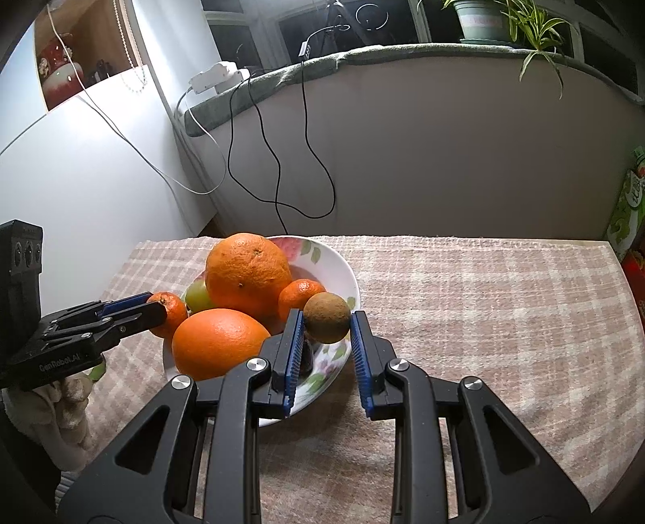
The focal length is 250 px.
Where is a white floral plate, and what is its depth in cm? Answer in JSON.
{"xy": [314, 260], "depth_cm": 21.8}
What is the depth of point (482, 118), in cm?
34.0
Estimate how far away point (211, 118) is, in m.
0.478
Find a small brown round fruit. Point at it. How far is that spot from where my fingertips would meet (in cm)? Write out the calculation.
Where the fingertips would meet: at (326, 323), depth: about 12.9 cm
Small brown round fruit: at (325, 312), depth: about 11.9 cm
Forward = object depth - fingertip depth = 11.9 - 12.9 = -1.0 cm
Right of the fingertips: about 0.0 cm
Down from the fingertips: about -0.9 cm
Straight-line distance = sqrt(forward^2 + right^2 + down^2) = sqrt((-1.0)^2 + 0.0^2 + (-0.9)^2) = 1.3 cm
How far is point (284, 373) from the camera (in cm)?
7.4
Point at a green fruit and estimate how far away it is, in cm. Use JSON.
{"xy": [198, 301], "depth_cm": 19.7}
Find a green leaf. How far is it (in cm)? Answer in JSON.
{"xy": [341, 350], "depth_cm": 14.6}
